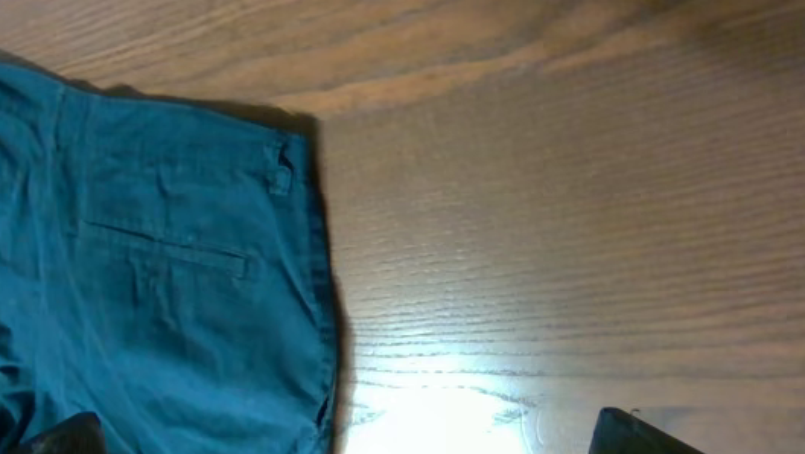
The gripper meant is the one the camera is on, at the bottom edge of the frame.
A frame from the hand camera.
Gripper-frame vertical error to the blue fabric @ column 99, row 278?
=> Down by 3.5 inches.
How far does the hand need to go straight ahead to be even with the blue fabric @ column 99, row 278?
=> 10.3 inches.
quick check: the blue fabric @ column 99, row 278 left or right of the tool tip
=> Left.
